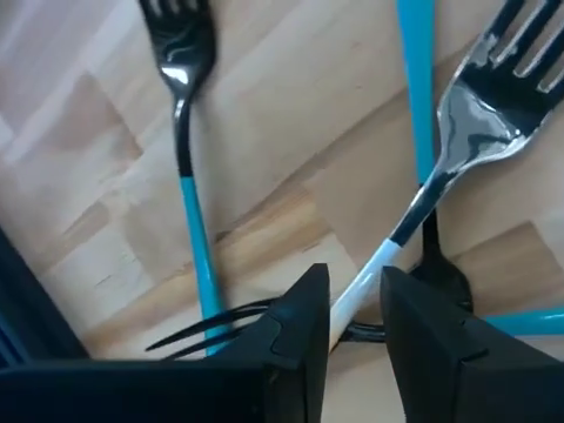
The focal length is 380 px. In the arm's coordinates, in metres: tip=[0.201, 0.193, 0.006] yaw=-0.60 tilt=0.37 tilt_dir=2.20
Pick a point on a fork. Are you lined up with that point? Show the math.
Fork: at (458, 153)
Spot straight below the gripper: (365, 267)
Gap right in the image ~ 0.025 m
Gap up in the image ~ 0.036 m
Image right, in the arm's axes = (cos(yaw), sin(yaw)) = (cos(-0.60), sin(-0.60)) = (0.825, -0.565)
Image up, in the arm's axes = (-sin(yaw), cos(yaw)) = (0.565, 0.825)
Move = gap right * image right + gap up * image up = 0.025 * (0.825, -0.565) + 0.036 * (0.565, 0.825) = (0.041, 0.016) m
Target = tip + move = (0.201, 0.193) + (0.041, 0.016) = (0.242, 0.209) m
Distance to move = sqrt(0.041**2 + 0.016**2) = 0.044 m
Lined up (within 0.02 m)? 0.044 >= 0.02, so no
